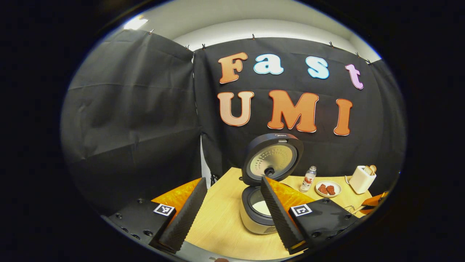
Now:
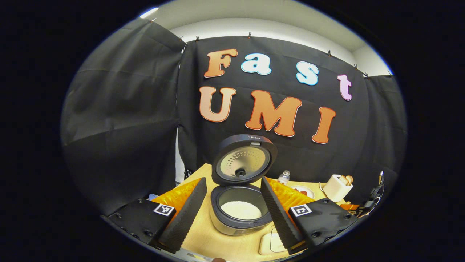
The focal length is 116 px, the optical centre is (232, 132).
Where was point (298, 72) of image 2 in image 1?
[308, 67]
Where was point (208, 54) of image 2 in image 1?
[219, 60]
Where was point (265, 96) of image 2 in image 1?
[282, 95]
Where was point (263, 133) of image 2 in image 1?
[287, 132]
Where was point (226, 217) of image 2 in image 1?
[259, 216]
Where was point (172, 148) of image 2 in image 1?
[198, 155]
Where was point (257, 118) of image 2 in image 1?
[278, 117]
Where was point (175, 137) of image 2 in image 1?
[199, 144]
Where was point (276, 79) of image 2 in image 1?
[290, 77]
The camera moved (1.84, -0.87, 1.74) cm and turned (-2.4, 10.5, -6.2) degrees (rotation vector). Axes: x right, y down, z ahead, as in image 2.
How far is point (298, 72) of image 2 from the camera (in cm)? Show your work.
In image 1: (308, 67)
Lens distortion: too large to triangulate
Depth by eye ≈ 65.6 cm
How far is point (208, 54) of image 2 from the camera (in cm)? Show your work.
In image 1: (219, 60)
Lens distortion: too large to triangulate
Depth by eye ≈ 81.0 cm
